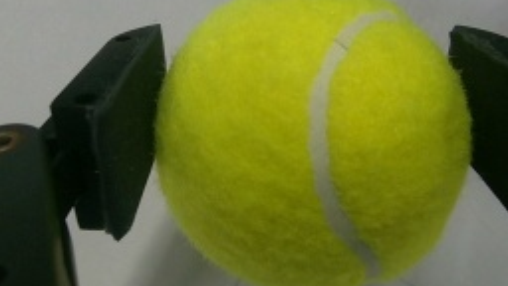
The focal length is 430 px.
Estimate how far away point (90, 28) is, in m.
0.165
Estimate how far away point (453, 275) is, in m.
0.154
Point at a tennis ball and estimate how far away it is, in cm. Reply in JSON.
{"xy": [314, 124], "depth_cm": 5.9}
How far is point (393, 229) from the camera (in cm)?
6.5
